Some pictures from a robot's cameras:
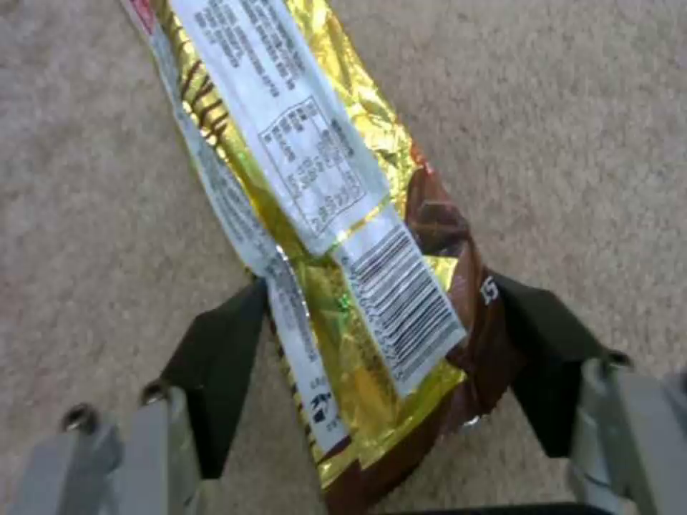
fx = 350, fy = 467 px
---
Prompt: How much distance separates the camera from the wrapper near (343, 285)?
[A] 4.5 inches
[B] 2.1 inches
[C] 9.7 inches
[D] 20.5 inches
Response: [A]

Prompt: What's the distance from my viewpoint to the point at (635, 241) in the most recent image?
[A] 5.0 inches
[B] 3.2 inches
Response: [A]

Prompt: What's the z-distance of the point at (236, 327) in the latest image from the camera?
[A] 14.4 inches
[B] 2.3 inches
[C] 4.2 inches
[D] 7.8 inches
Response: [C]

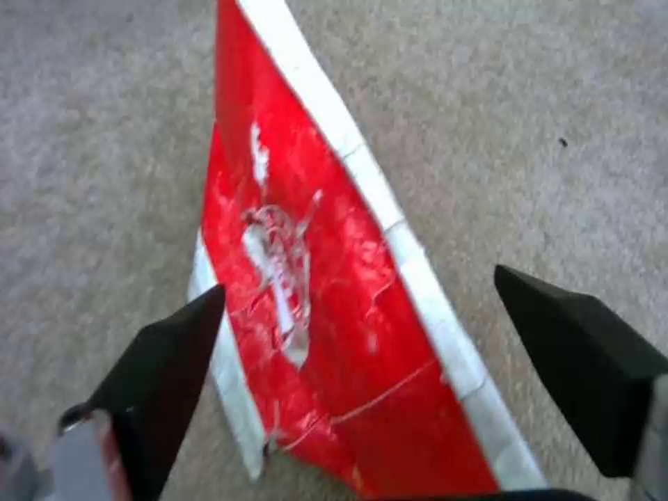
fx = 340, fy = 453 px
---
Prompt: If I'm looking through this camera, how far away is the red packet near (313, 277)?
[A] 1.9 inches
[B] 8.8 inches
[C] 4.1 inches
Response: [C]

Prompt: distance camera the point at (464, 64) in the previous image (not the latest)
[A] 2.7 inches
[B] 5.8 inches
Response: [B]

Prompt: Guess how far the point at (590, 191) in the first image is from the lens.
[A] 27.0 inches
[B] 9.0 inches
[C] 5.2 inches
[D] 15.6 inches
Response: [C]

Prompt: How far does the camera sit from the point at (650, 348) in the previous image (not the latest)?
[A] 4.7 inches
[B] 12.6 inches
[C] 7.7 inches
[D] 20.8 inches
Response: [A]

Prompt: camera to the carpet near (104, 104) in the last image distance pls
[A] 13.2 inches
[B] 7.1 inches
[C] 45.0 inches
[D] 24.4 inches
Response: [B]

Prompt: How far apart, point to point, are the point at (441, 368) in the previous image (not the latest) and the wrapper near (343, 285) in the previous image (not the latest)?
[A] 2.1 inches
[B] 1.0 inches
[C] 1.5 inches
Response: [C]

